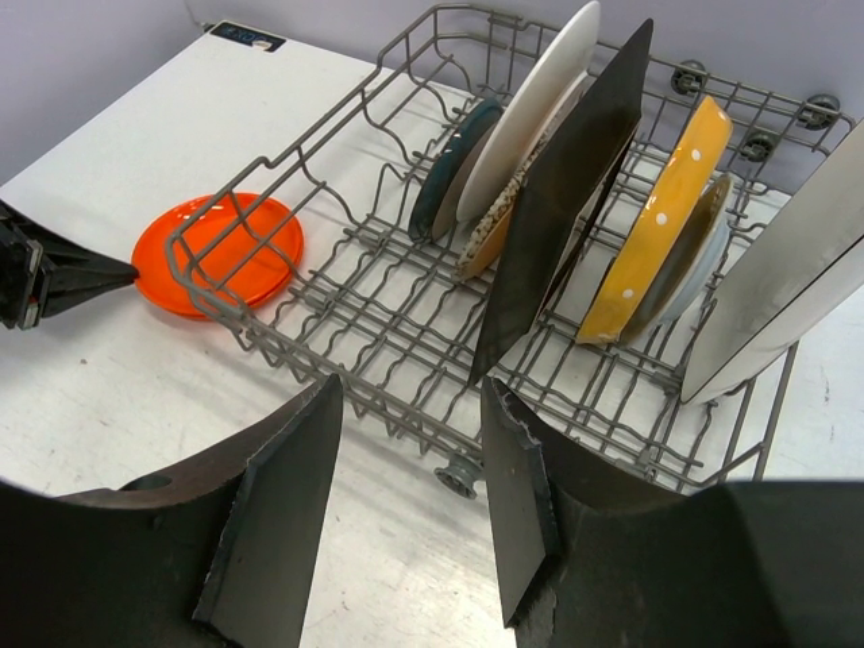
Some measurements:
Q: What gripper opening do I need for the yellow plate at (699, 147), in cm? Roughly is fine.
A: 3
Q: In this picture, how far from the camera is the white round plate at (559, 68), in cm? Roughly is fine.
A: 37
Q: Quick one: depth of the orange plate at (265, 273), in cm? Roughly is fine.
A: 49
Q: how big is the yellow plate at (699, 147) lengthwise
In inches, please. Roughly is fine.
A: 7
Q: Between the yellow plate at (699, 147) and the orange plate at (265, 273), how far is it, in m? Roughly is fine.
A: 0.36
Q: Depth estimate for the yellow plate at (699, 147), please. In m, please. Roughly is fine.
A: 0.31
